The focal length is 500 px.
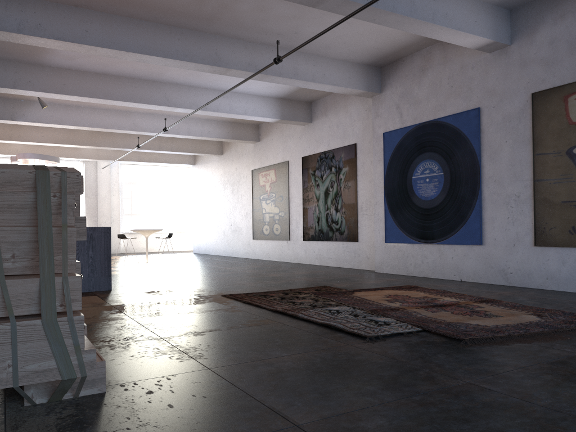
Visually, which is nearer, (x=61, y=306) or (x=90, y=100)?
(x=61, y=306)

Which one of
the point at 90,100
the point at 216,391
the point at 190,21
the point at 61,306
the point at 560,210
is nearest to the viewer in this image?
the point at 61,306

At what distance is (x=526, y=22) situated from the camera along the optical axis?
274 inches

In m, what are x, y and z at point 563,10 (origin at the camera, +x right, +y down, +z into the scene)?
(3.31, -2.82, 6.50)

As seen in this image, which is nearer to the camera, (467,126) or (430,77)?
(467,126)

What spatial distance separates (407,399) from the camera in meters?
2.53

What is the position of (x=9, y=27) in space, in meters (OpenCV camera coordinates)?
(-3.85, -2.56, 6.40)

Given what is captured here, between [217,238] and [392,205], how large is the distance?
957 cm

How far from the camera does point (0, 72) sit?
8804 millimetres

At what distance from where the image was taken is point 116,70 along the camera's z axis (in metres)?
9.49

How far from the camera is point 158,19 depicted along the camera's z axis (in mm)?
7281

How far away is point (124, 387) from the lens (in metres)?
2.80

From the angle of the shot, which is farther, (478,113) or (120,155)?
(120,155)

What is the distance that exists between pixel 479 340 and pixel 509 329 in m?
0.41

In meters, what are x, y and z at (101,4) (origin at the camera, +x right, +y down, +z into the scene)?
(-2.82, -3.01, 6.76)

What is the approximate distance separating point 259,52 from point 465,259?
477 centimetres

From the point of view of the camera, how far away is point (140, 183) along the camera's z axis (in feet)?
70.3

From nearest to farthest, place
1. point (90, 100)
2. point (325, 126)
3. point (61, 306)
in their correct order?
point (61, 306)
point (90, 100)
point (325, 126)

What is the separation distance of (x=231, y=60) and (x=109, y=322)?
15.8 ft

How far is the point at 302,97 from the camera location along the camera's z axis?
1171cm

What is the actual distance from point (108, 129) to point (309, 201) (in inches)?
212

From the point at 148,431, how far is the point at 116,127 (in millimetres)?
11715

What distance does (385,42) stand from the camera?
831 centimetres
